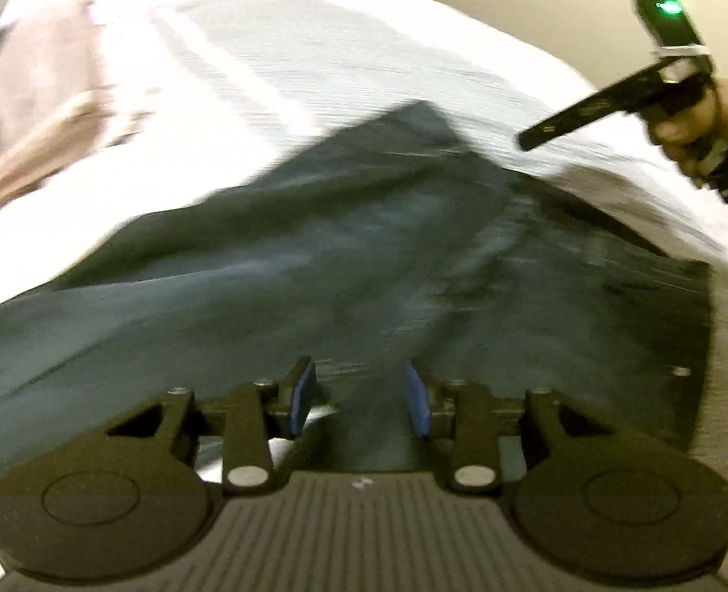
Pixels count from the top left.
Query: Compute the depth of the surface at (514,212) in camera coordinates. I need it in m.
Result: Its depth is about 0.32 meters.
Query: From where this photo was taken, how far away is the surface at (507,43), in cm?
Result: Close to 54 centimeters.
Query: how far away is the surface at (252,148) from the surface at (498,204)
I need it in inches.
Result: Estimated: 10 inches.
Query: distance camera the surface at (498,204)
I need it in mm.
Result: The surface at (498,204) sits about 325 millimeters away.
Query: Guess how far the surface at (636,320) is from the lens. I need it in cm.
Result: The camera is 26 centimeters from the surface at (636,320).
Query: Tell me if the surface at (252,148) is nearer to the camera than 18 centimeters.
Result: Nope
